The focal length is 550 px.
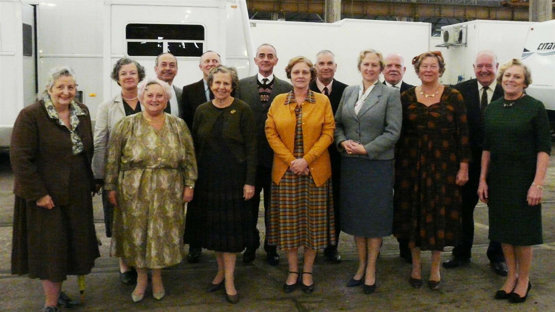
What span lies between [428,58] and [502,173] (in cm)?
100

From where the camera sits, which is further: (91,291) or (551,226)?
(551,226)

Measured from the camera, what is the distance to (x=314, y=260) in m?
4.31

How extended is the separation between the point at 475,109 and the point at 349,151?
4.16 feet

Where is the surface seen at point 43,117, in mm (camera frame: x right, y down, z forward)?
(-1492, -248, 3484)

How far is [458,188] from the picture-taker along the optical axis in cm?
414

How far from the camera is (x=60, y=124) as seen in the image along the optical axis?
3527 millimetres

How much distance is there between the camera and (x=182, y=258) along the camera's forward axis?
153 inches

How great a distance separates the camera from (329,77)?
4699 millimetres

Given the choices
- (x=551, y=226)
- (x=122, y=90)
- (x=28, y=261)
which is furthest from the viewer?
(x=551, y=226)

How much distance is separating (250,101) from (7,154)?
27.3ft

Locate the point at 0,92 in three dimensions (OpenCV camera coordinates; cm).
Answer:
(-397, -92, 784)

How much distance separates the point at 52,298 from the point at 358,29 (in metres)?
9.38

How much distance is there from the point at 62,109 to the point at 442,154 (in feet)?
8.87

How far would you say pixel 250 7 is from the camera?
21.2 metres

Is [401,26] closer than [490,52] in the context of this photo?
No

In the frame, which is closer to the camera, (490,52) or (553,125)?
(490,52)

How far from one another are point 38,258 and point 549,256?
14.1 feet

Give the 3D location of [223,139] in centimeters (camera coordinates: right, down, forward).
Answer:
(-39, -12, 391)

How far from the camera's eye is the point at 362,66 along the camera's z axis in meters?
4.11

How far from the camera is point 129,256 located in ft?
12.4

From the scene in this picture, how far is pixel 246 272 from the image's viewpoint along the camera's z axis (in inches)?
180

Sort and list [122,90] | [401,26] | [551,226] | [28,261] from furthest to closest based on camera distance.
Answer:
[401,26], [551,226], [122,90], [28,261]
